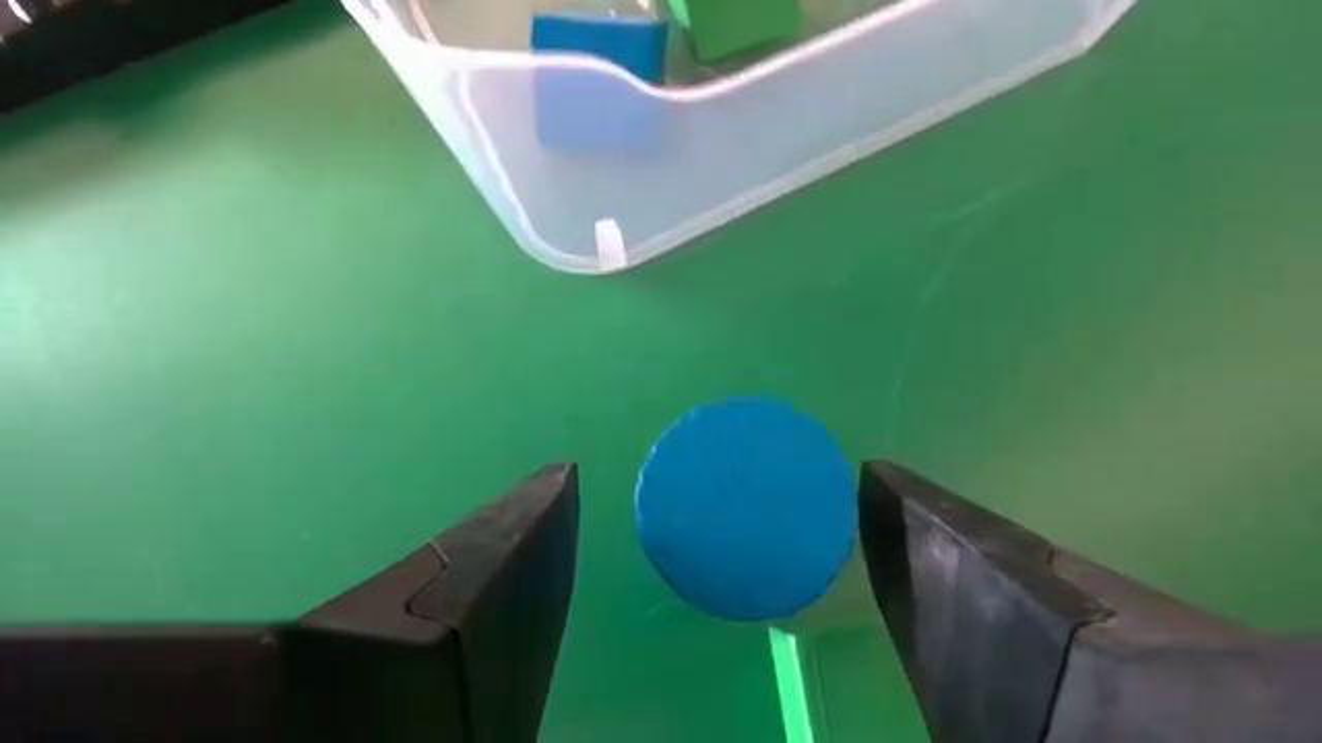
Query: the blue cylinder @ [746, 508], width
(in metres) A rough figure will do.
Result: 0.03
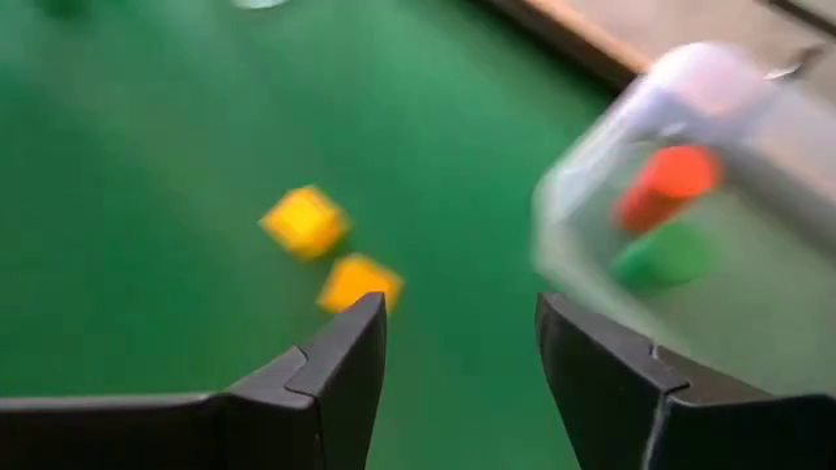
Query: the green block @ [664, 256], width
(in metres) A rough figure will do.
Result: 0.04
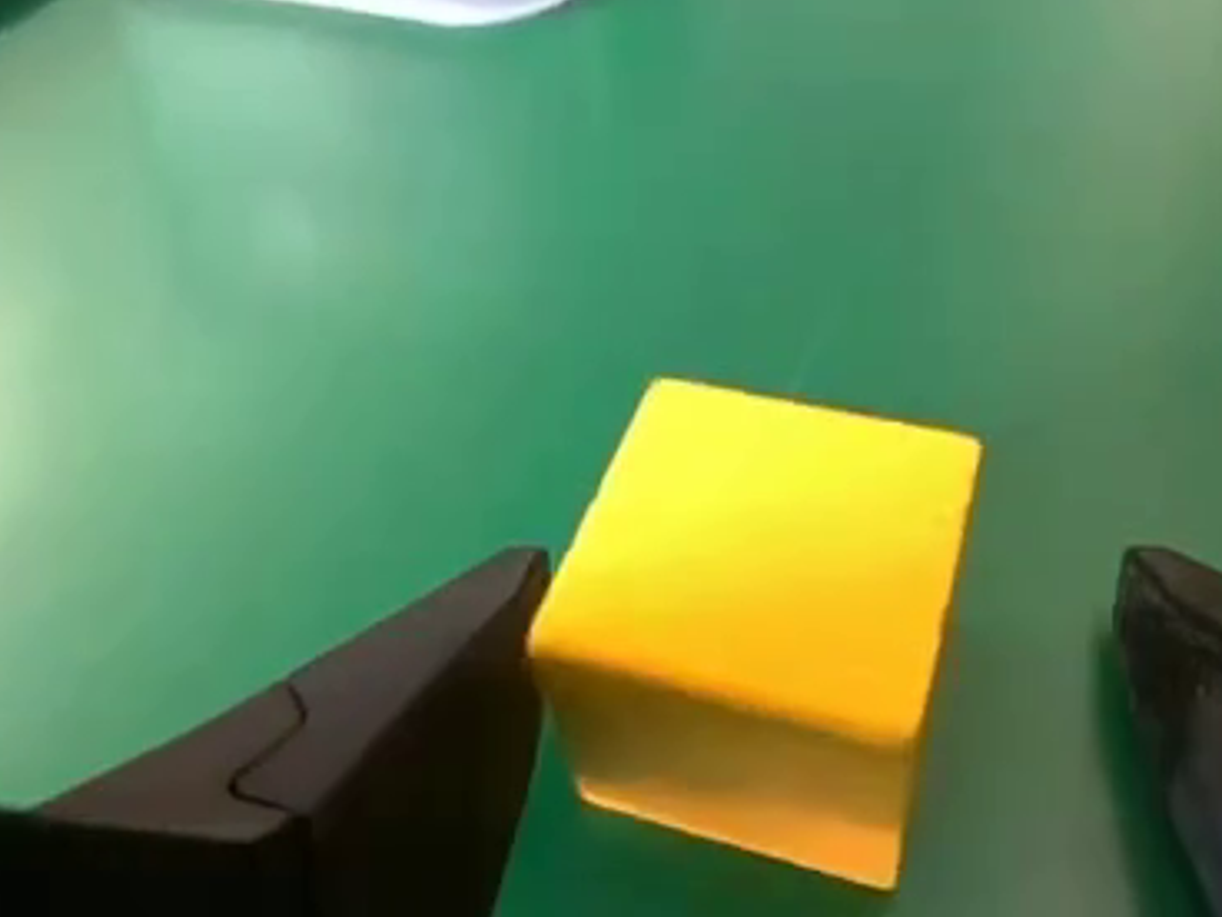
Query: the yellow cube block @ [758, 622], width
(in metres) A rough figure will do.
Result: 0.03
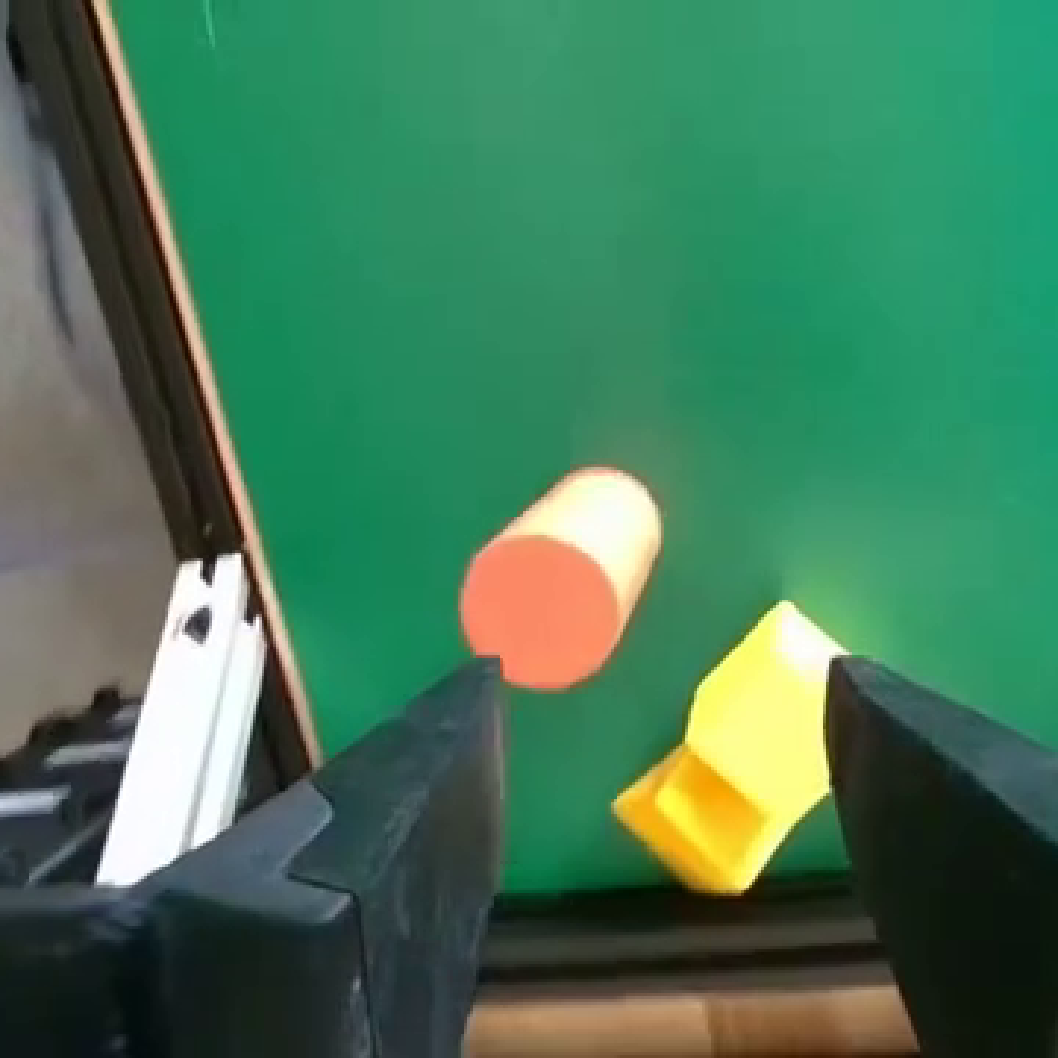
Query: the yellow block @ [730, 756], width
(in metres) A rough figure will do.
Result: 0.04
